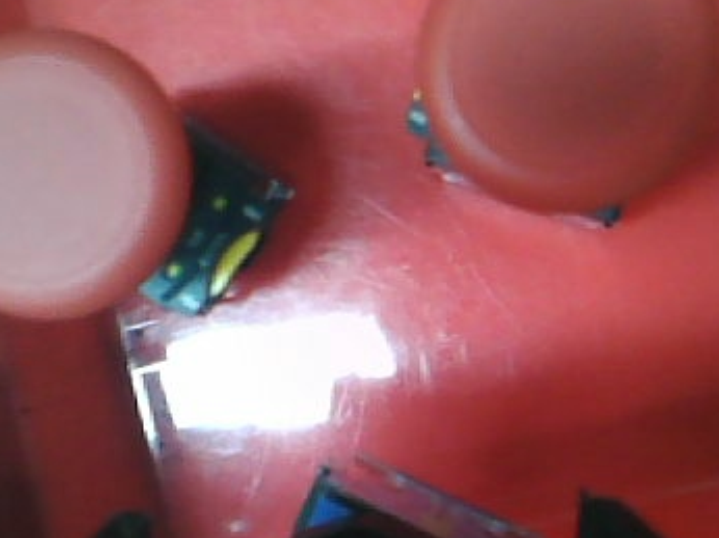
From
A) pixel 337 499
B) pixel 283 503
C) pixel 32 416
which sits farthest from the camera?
pixel 283 503

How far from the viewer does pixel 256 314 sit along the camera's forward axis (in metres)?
0.21

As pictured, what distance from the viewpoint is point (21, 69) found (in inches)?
5.36

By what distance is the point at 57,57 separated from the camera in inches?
5.35

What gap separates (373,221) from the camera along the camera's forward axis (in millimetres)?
210

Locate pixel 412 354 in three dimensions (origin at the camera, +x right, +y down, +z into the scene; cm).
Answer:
(1.1, 1.7, 20.8)

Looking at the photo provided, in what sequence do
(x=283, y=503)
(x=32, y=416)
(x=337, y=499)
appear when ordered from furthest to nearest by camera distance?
1. (x=283, y=503)
2. (x=32, y=416)
3. (x=337, y=499)

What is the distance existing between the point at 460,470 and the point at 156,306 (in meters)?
0.07

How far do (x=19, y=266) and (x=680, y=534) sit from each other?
0.421ft

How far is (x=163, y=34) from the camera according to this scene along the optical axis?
0.21 m

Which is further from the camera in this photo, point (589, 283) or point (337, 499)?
point (589, 283)

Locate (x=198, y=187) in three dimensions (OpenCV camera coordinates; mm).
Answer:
(-27, -13, 171)

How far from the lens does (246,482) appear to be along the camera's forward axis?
21.1 cm

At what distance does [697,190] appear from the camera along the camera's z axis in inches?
8.00

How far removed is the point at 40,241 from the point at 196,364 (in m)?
0.08

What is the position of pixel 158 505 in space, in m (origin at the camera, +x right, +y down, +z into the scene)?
(-0.042, 0.049, 0.211)

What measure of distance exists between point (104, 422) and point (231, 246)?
56 millimetres

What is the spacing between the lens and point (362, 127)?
0.690ft

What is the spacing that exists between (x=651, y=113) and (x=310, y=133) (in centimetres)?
9.5

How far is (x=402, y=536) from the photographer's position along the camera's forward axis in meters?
0.10

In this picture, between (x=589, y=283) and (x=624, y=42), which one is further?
(x=589, y=283)

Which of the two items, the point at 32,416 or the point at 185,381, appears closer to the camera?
the point at 32,416

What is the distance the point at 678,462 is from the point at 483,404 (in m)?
0.04
